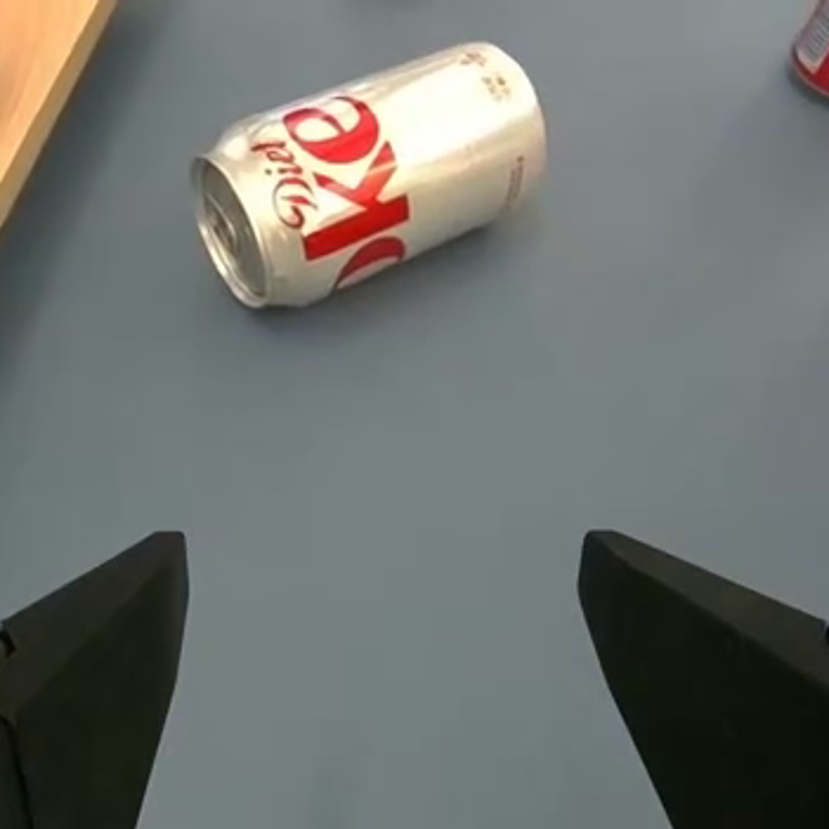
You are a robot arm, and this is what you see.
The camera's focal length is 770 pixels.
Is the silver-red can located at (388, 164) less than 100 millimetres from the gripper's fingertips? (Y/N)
N.
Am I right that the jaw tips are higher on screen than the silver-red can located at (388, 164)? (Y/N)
N.
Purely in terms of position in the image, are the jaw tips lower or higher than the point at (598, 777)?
Higher.
